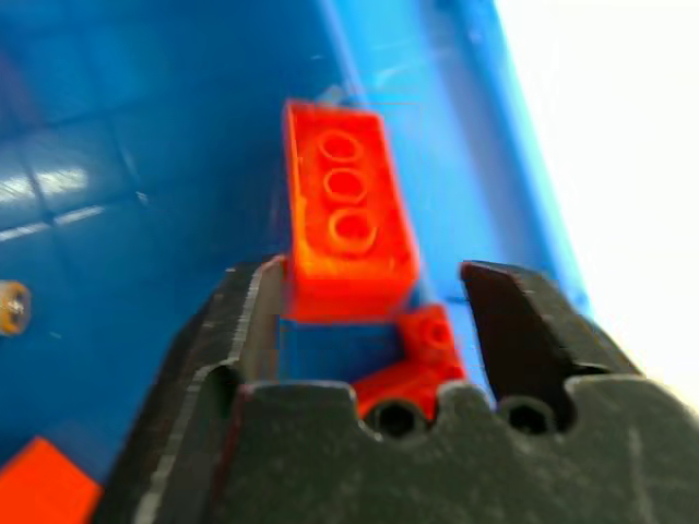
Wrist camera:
When pixel (226, 366) and pixel (56, 177) are compared by distance to the camera, the closer is pixel (226, 366).
The distance from the camera to pixel (446, 369) is 133mm.
Measured in 3D, the distance from pixel (306, 204) to pixel (226, 366) is 63mm.
The actual distance between pixel (446, 369) and pixel (56, 177) is close to 135mm.
Pixel (354, 286) and pixel (166, 167) differ in depth, and the closer of them is pixel (354, 286).
